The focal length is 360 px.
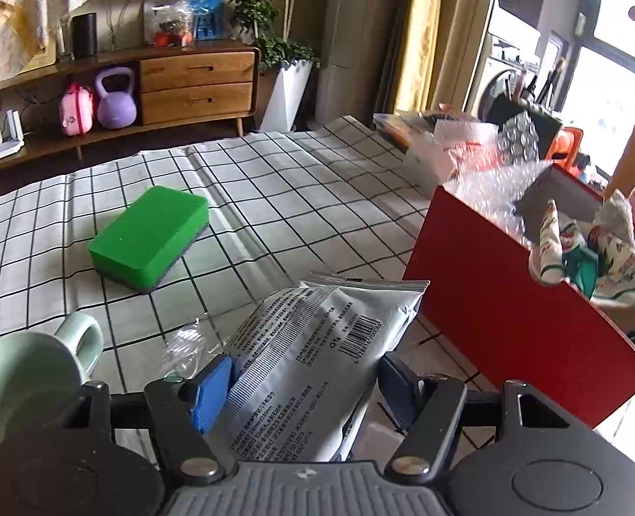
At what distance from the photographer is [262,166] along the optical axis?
0.432 metres

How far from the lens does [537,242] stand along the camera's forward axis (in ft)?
1.317

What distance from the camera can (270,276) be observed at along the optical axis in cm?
29.1

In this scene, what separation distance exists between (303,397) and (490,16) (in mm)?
1755

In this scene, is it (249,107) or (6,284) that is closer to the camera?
(6,284)

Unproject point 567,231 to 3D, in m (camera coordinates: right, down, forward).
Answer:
(0.243, -0.028, 0.288)

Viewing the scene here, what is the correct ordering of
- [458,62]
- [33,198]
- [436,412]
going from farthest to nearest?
[458,62], [33,198], [436,412]

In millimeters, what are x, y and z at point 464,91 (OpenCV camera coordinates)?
(696, -790, 1475)

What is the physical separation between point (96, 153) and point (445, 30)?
5.421ft

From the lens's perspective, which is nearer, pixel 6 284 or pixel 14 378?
pixel 14 378

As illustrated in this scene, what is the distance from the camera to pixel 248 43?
1.405 metres

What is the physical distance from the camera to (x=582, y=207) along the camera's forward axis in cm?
35.1

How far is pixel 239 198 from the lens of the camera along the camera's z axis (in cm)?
37.4

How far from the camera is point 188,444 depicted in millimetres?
62

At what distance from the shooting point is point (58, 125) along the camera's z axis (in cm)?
120.9

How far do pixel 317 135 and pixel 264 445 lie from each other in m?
0.502

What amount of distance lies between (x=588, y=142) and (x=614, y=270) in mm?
2721

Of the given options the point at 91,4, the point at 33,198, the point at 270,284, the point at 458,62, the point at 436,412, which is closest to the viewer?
the point at 436,412

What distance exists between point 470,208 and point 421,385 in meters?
0.160

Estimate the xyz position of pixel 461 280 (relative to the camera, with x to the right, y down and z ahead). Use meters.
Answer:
(0.104, 0.016, 0.245)

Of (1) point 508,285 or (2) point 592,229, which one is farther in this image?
(2) point 592,229

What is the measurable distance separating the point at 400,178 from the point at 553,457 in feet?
1.403

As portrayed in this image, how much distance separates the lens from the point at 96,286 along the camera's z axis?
0.252 m
